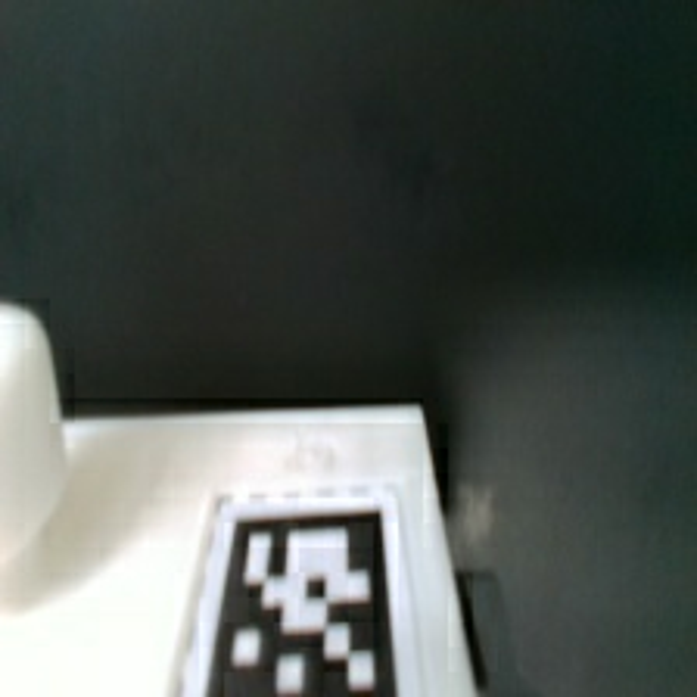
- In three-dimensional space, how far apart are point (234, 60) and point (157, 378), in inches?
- 1.4 inches
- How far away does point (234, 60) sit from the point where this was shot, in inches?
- 3.1 inches
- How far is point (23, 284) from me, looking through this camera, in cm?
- 8.6 centimeters
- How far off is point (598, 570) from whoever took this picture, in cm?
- 9.7 centimeters
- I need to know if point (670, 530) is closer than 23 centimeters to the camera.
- yes
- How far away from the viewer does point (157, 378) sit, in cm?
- 9.0 centimeters
